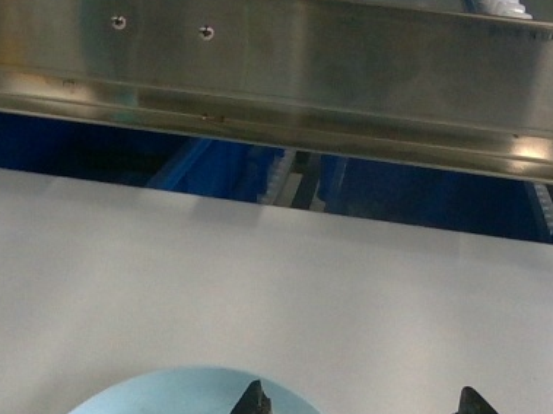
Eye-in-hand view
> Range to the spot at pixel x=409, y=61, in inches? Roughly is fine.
14 inches
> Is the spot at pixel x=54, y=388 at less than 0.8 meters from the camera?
yep
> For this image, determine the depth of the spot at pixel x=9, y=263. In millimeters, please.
430 millimeters
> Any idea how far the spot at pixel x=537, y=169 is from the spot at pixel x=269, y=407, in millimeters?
346 millimeters
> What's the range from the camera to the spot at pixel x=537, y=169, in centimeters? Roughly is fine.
38 centimeters
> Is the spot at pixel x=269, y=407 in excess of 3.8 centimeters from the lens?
yep
